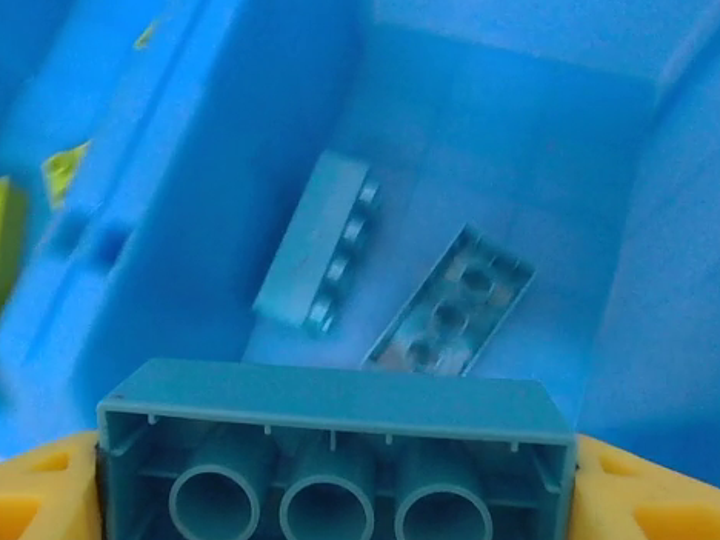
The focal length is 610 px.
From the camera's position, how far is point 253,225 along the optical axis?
0.671 ft

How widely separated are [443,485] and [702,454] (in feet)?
0.28

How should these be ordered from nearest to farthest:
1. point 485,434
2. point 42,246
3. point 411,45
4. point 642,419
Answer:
point 485,434 → point 42,246 → point 642,419 → point 411,45

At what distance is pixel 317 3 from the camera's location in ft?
0.66

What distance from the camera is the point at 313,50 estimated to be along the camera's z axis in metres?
0.21

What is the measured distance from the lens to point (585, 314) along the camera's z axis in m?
0.23

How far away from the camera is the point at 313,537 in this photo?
79mm

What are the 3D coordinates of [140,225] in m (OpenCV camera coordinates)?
(-0.051, -0.010, 0.138)

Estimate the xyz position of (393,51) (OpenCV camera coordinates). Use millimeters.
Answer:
(15, -98, 271)

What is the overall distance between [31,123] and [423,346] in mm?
211

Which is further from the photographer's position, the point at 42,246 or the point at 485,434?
the point at 42,246

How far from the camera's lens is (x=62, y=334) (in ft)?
0.43

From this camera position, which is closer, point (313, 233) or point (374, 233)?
point (313, 233)

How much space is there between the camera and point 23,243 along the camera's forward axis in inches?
10.04

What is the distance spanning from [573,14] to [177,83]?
16.6 centimetres

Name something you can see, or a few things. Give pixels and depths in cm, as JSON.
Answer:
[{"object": "light blue lego", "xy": [333, 502], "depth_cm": 8.4}]

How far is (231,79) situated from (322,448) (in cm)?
11.3

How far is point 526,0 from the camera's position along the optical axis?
0.24 m
